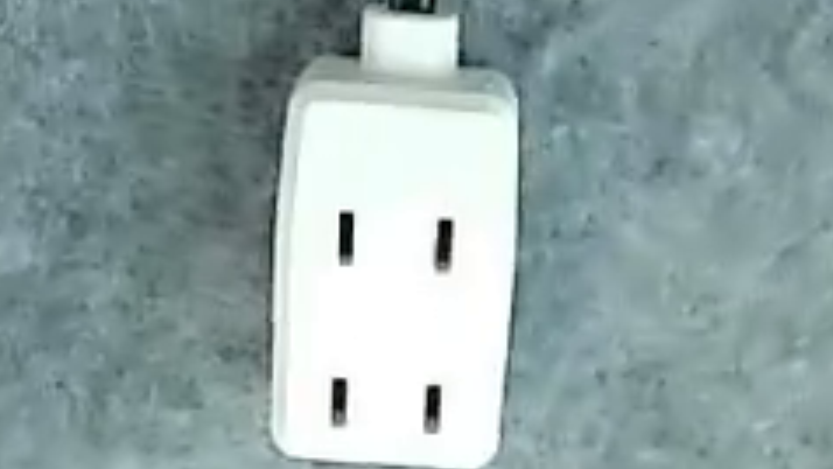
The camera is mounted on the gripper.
**how long is the outlet block at (393, 267) actually, not in the image
Tell me briefly.**
About 0.057 m.

**Does a 0.04 m opening suffice to grasp the outlet block at (393, 267) across its width? (yes/no)**
yes

**Range to the outlet block at (393, 267)? Tell me briefly.**
Estimated at 0.198 m.

